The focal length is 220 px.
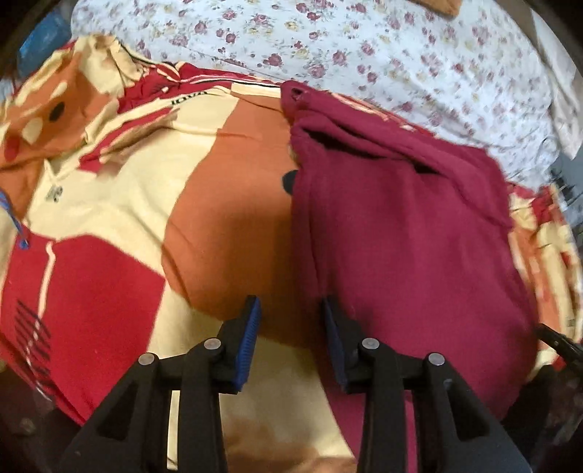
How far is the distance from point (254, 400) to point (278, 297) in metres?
0.068

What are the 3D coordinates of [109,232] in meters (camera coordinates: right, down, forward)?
(-0.130, -0.008, 0.120)

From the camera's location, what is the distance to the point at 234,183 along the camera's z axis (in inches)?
6.71

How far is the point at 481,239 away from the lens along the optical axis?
20.5 cm

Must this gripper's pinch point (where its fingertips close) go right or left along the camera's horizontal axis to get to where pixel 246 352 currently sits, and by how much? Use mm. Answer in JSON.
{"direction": "left", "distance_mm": 18}

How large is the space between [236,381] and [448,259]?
195 millimetres

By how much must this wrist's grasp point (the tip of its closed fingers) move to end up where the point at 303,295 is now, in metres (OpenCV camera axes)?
(0.007, -0.003, 0.004)

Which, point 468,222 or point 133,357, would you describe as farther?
point 468,222

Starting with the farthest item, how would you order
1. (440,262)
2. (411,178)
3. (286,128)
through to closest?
(286,128) → (411,178) → (440,262)

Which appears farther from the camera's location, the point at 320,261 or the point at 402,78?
the point at 402,78

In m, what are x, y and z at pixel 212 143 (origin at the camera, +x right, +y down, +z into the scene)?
(-0.075, -0.097, 0.191)

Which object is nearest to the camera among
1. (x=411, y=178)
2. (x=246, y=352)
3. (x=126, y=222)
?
(x=246, y=352)

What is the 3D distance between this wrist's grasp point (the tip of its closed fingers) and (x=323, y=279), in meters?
0.025

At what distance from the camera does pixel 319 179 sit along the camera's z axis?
0.571ft

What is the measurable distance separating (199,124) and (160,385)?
0.232 m

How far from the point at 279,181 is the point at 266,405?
0.540 feet

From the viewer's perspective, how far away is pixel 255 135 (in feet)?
0.685

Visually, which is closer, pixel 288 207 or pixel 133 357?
pixel 133 357

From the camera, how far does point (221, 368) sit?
0.069 meters

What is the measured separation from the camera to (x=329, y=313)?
102 mm

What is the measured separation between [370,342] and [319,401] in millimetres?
72

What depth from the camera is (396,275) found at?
145 millimetres

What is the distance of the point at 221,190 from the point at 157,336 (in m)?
0.115

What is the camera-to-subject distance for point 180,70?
0.277m

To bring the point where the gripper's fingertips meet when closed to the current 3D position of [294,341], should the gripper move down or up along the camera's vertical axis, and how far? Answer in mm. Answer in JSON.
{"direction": "down", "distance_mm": 25}

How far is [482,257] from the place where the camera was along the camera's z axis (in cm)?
18.7

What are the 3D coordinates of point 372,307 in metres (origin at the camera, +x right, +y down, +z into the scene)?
(0.051, 0.040, 0.133)
